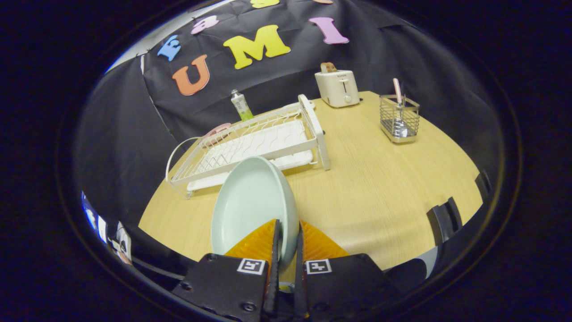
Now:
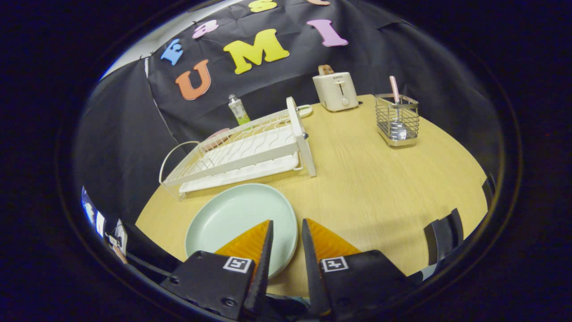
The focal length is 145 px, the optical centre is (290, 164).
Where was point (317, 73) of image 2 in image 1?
[319, 70]
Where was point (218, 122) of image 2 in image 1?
[217, 117]
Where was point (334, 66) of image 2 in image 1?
[336, 63]
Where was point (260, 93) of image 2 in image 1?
[260, 88]
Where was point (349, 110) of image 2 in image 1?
[351, 107]
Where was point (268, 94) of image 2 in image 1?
[269, 89]
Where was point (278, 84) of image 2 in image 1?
[279, 79]
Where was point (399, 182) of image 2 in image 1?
[402, 174]
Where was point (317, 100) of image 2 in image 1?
[318, 96]
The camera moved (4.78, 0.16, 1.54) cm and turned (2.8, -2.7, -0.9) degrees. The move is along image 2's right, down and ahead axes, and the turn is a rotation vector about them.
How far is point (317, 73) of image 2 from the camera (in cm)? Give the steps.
Match in image 1: (319, 70)
Lens distortion: too large to triangulate
Depth by eye ~ 67.9 cm
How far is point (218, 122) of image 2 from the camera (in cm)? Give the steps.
Match in image 1: (217, 117)
Lens distortion: too large to triangulate
Depth by eye ~ 90.1 cm
